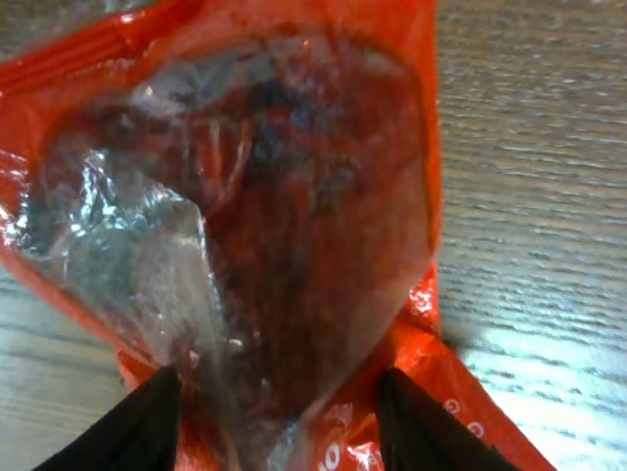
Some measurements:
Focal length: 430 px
Given 0.17 metres, is the spot at pixel 180,187 nearer the camera than that? Yes or no? -> yes
So how far away from us is the spot at pixel 158,113 in this picture, in m? Leave out the unit. -> 0.093
Compute the norm of the vector from the spot at pixel 158,113 to the spot at pixel 50,134. Answer in m. Leave out the unit. -> 0.029
Taking depth into account, what's the distance between the spot at pixel 59,237 and the spot at pixel 608,391, in m? Leave out the unit. -> 0.146
Along the viewing direction, how far away is the spot at pixel 59,237, in m? Leave out the unit. -> 0.098
What's the distance from my viewpoint to the spot at pixel 82,304, in m? Leave out the unit. -> 0.101
